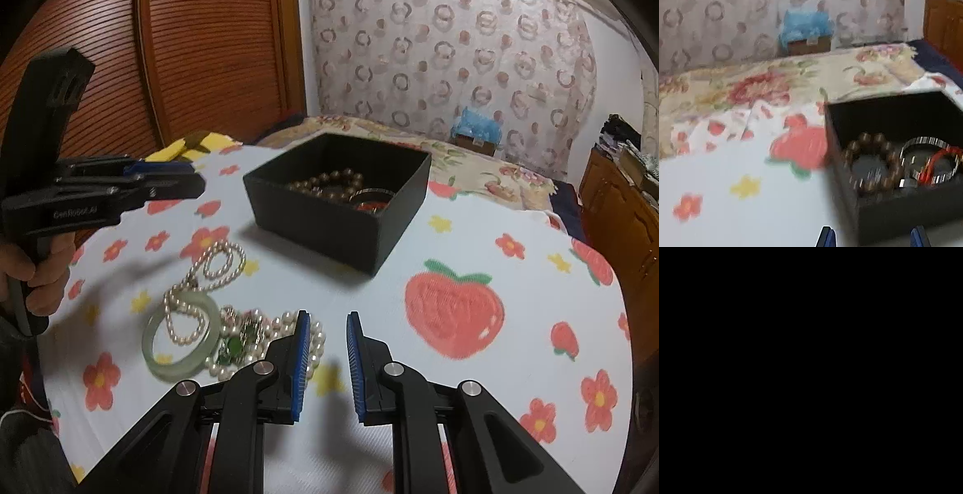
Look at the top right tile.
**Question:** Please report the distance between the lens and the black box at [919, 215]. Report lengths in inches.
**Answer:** 7.0 inches

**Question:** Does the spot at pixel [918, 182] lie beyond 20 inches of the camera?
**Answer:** no

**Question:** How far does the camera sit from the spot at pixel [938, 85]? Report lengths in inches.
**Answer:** 35.5 inches

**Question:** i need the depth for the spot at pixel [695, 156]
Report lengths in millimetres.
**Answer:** 317 millimetres

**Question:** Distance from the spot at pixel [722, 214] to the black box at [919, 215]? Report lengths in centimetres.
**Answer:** 17.3 centimetres

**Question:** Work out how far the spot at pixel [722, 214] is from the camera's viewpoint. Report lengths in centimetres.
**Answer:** 23.8 centimetres

